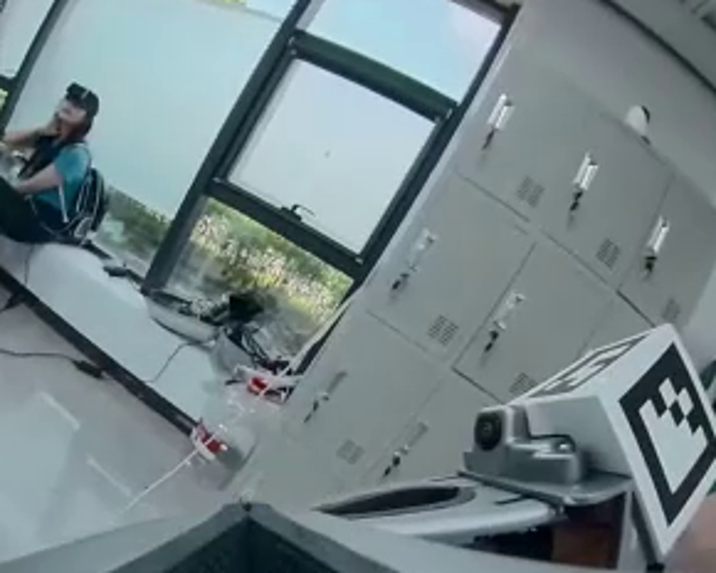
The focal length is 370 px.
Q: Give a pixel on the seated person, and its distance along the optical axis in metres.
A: 23,186, 1.28 meters
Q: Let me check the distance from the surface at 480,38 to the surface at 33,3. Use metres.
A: 2.99
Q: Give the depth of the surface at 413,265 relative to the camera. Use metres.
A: 1.06
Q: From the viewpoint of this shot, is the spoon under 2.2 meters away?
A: Not in this picture
